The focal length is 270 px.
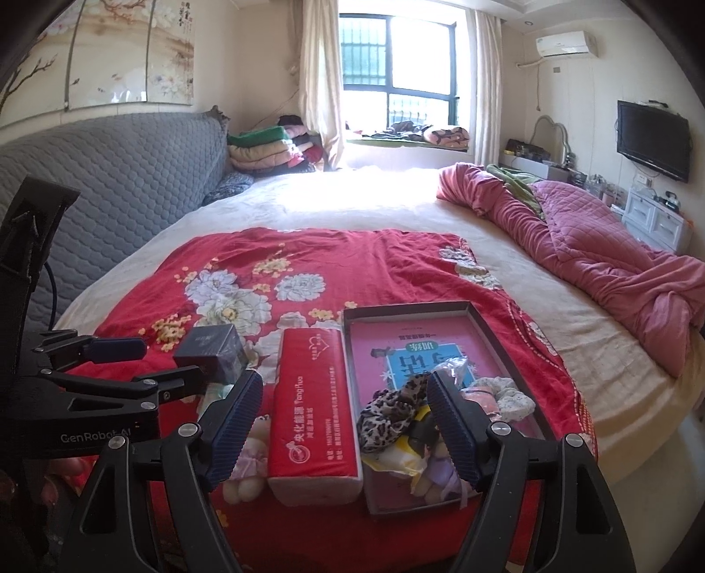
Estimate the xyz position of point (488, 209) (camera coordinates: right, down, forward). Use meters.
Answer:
(0.541, -0.354, 0.902)

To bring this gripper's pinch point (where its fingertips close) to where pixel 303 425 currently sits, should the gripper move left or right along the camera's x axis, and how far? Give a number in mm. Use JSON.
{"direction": "left", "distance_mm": 37}

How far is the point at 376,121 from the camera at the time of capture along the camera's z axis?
2979 mm

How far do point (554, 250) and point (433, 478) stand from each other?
70.7 cm

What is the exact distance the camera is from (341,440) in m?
0.199

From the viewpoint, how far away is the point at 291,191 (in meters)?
1.277

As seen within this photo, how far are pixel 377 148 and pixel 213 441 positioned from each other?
3051 mm

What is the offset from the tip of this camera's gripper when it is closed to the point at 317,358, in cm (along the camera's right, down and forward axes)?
(-3.1, 2.0, 14.3)

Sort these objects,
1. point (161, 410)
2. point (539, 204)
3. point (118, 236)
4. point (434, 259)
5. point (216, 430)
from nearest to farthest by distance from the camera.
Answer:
point (216, 430)
point (161, 410)
point (434, 259)
point (118, 236)
point (539, 204)

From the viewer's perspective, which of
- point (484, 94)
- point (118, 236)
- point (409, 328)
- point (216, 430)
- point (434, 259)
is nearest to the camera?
point (216, 430)

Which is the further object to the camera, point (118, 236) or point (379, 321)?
point (118, 236)

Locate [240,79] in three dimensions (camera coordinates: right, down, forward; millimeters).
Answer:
(-1139, -2370, 2005)

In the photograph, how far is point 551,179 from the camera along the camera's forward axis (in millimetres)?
1811

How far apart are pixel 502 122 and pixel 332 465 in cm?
357.7

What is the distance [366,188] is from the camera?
1.260 metres

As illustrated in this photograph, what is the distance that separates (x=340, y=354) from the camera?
0.283 metres

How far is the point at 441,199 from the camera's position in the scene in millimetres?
1155

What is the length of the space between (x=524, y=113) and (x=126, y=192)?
381.9 centimetres

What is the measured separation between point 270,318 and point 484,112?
3.094 m

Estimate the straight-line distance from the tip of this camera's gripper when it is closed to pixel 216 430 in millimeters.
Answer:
70

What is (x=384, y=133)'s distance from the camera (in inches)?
109.40

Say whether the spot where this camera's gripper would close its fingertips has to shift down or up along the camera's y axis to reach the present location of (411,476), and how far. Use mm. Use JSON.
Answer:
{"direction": "down", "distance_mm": 105}

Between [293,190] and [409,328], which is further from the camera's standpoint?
[293,190]

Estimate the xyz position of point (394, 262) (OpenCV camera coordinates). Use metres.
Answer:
(0.106, -0.089, 0.606)

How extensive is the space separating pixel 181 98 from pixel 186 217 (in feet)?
3.570

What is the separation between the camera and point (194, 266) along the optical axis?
624mm

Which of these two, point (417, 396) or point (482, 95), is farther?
point (482, 95)
